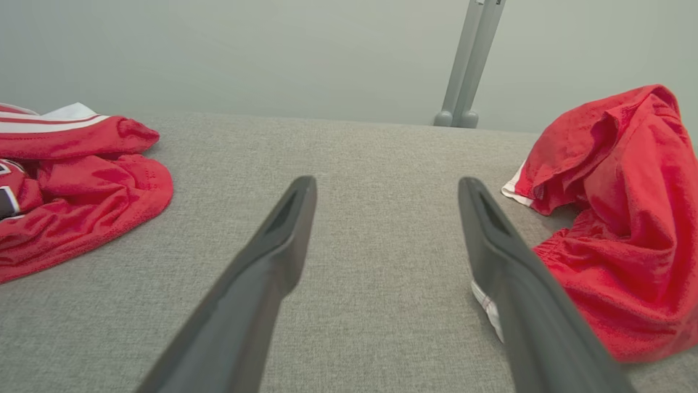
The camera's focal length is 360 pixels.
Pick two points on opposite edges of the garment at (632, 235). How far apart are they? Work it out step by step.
Physical span: about 18.3 cm
Opposite edges: (571, 110), (688, 348)
Apparent span = sqrt((688 - 571)^2 + (348 - 110)^2) = 265 px
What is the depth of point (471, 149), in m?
0.395
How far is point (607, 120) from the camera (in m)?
0.244
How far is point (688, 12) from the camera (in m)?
0.675
